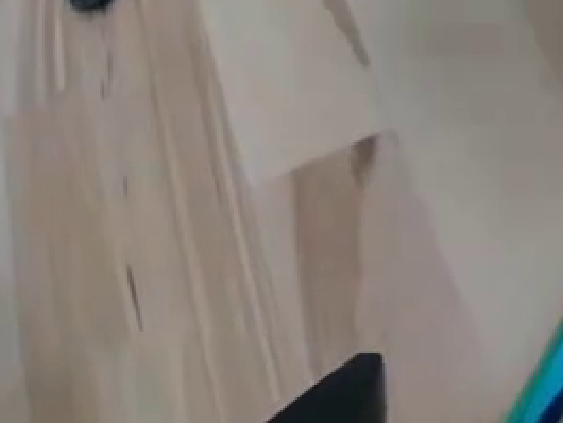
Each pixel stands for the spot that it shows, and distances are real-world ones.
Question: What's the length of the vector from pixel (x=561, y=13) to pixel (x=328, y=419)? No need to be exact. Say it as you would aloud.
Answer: fourteen centimetres

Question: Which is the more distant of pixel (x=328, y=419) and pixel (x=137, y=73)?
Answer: pixel (x=137, y=73)

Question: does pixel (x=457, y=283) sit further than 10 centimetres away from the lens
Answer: yep

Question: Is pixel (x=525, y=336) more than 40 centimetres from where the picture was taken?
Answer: nope

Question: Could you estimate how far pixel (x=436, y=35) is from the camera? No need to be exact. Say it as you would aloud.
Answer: nineteen centimetres

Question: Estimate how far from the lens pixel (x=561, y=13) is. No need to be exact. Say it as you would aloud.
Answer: eighteen centimetres

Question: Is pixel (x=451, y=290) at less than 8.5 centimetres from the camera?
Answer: nope

